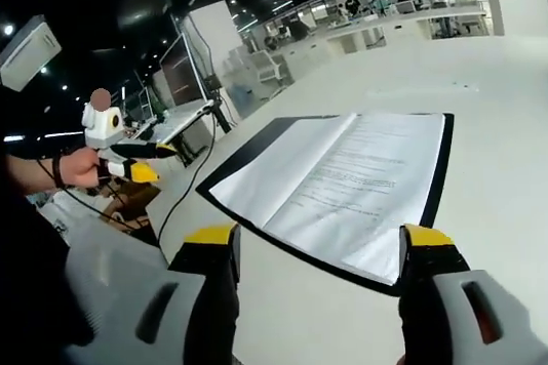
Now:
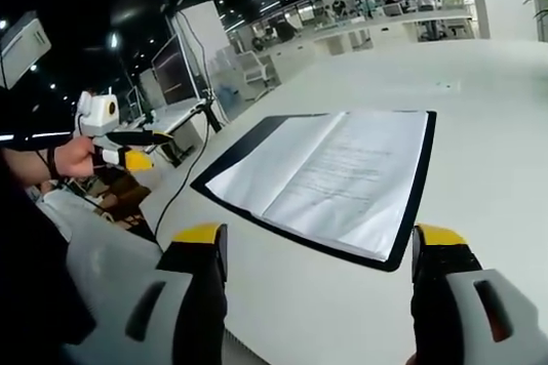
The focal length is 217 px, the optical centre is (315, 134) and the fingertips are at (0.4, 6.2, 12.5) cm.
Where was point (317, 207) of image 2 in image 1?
[322, 221]
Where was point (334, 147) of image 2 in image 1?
[343, 153]
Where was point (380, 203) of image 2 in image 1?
[391, 220]
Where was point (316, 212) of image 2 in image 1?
[321, 227]
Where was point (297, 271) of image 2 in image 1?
[297, 289]
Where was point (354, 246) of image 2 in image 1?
[359, 268]
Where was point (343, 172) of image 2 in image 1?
[352, 182]
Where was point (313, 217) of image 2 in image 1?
[317, 233]
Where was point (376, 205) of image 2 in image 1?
[385, 222]
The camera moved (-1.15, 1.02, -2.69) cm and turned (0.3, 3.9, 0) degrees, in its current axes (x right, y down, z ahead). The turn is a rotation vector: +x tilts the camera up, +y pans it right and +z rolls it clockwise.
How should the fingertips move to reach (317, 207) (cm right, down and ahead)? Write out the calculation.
In image 1: (322, 221)
Lens distortion: too large to triangulate
Depth by eye ≈ 27.6 cm
Right of the camera ≈ 0.3 cm
Down from the camera ≈ 9.6 cm
Offset = (right, down, depth) − fingertips = (0.3, 9.6, 27.6) − (0.4, 6.2, 12.5) = (-0.1, 3.4, 15.1) cm
Would the fingertips close on that exact spot? no
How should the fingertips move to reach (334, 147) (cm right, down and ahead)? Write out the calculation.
In image 1: (343, 153)
Lens distortion: small
Corrected for the turn = (343, 153) rotated by (-0.3, -3.9, 0) degrees = (328, 154)
Parallax in y = 154 − 147 = 7 px, too small to triangulate
Depth by eye ≈ 38.6 cm
Right of the camera = (x − centre x) × depth ÷ focal length = (334 − 315) × 38.6 ÷ 217 = 3.4 cm
Down from the camera = (y − centre y) × depth ÷ focal length = (147 − 134) × 38.6 ÷ 217 = 2.3 cm
Offset = (right, down, depth) − fingertips = (3.4, 2.3, 38.6) − (0.4, 6.2, 12.5) = (3.0, -3.9, 26.1) cm
Would the fingertips close on that exact spot? no
